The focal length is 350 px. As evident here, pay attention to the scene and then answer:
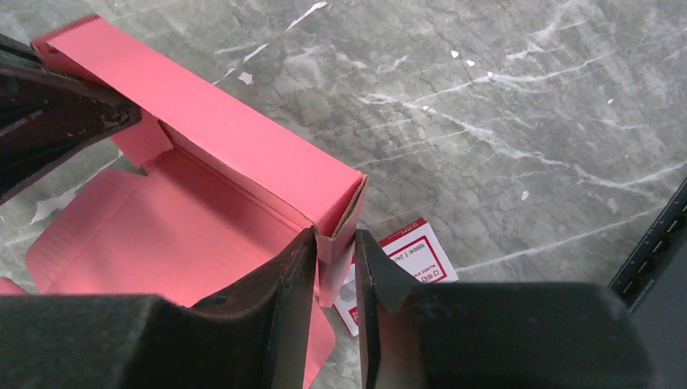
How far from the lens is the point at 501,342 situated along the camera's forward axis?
3.1cm

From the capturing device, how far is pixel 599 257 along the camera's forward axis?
0.212m

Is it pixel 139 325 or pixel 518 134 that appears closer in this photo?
pixel 139 325

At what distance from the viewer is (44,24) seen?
0.200 meters

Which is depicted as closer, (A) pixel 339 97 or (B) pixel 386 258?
(B) pixel 386 258

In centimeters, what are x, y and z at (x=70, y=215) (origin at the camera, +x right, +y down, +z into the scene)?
(-15.5, 1.2, 19.2)

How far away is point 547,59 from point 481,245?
0.116m

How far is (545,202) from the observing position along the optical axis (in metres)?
0.210

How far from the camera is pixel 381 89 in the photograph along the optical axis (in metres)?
0.205

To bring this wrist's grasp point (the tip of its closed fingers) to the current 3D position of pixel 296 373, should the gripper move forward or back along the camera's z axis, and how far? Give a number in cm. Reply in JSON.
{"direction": "back", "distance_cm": 5.1}

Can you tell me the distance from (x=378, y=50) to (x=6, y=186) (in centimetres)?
18.2

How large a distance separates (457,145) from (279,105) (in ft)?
0.351

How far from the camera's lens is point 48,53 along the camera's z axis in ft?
0.420

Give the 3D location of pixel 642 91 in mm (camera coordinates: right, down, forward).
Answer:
(175, -60, 208)

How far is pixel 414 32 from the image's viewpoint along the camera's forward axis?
20.4 centimetres

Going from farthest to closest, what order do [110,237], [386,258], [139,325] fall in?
[110,237] > [386,258] > [139,325]

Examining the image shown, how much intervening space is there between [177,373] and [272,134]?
84 mm

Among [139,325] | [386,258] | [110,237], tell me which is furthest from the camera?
[110,237]

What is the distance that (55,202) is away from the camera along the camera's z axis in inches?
8.07

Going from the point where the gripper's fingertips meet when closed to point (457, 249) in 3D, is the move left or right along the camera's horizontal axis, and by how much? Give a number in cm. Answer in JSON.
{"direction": "right", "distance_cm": 7.0}

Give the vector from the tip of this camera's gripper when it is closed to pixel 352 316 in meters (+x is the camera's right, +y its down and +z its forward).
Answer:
(0.007, 0.050, 0.047)

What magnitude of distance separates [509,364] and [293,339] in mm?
74

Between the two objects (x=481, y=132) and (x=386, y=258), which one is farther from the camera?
(x=481, y=132)

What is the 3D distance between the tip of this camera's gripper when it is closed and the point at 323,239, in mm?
43

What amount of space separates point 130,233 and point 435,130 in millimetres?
183

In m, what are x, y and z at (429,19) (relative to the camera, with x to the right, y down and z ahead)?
(0.046, -0.101, 0.203)

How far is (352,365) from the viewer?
0.213 m
